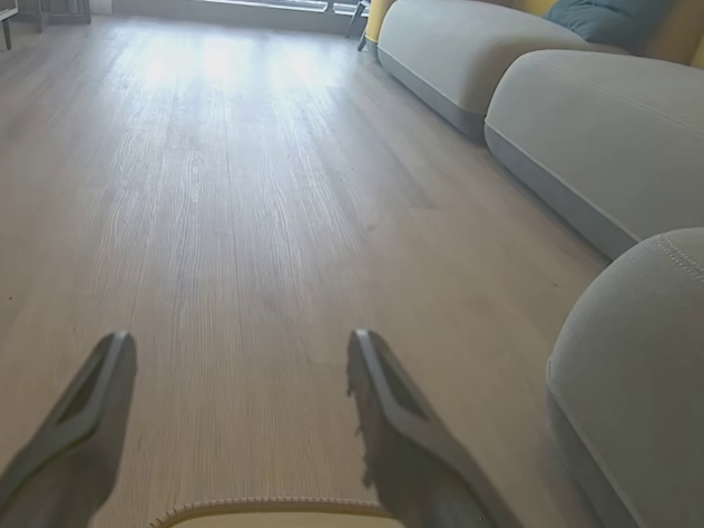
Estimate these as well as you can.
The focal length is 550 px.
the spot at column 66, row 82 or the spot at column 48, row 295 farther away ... spot at column 66, row 82
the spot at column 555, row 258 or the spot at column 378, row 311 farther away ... spot at column 555, row 258
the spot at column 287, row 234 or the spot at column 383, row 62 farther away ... spot at column 383, row 62
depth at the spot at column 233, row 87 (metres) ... 2.09
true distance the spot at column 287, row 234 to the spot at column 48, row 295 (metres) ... 0.51
